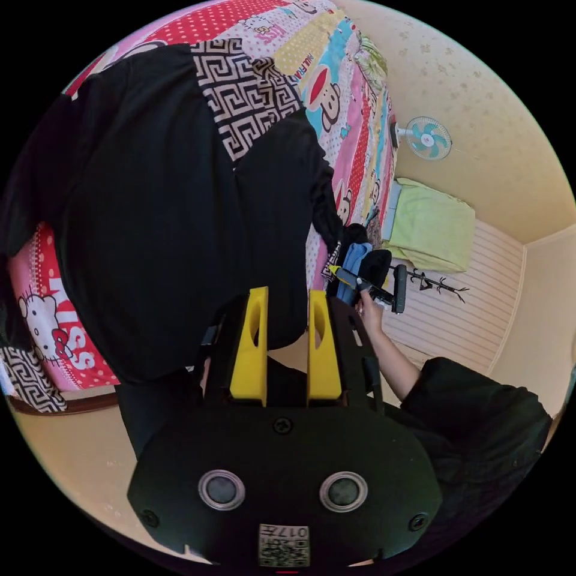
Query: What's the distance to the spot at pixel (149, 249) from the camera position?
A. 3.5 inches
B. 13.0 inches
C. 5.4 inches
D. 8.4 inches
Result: C
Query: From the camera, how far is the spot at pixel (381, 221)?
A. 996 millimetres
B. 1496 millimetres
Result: A
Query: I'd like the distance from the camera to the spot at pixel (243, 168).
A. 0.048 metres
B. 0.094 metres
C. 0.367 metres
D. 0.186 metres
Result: D
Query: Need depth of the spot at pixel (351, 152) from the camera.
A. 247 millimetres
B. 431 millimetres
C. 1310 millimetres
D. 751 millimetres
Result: B
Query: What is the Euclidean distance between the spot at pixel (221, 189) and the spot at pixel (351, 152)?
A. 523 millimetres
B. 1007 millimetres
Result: A
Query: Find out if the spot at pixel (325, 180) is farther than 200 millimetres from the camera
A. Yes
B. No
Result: A
